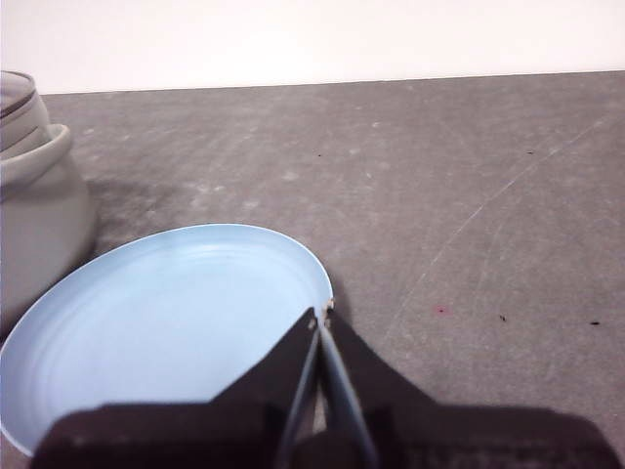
Can you tell how far the spot at pixel (386, 230) is from the camera? Answer: 373 mm.
Compute the depth of the spot at pixel (594, 99) in camera coordinates. Answer: 567 mm.
Going by depth from the camera, is the spot at pixel (592, 164) the nearer one relative to the spot at pixel (546, 93)? Answer: Yes.
